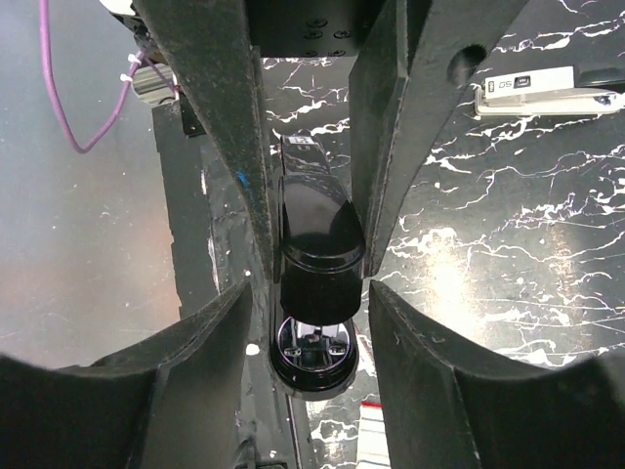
The straight-line distance between the stapler at (533, 87) and the surface at (67, 333) is 63.1 centimeters.
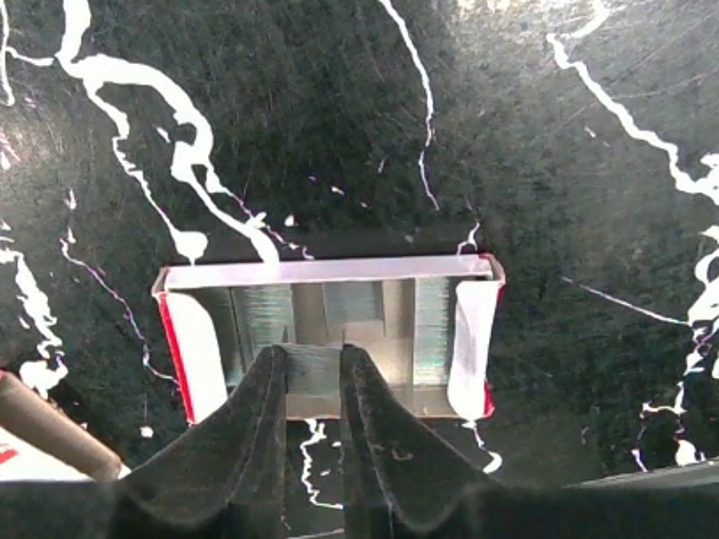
The straight-line distance between the open staple tray at (472, 343) and the surface at (57, 449) is 10.4 centimeters.
